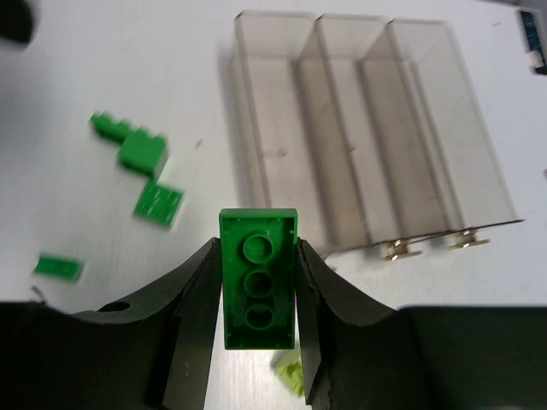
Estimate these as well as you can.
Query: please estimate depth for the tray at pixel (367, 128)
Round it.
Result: 0.37 m
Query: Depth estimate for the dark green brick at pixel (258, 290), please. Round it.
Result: 0.14 m
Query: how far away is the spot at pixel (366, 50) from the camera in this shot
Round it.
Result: 0.38 m
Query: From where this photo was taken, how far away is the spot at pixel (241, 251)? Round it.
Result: 0.14 m
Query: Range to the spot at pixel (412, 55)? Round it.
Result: 0.40 m
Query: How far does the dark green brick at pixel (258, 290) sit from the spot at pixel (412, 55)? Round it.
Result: 0.38 m
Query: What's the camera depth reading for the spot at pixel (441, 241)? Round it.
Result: 0.36 m
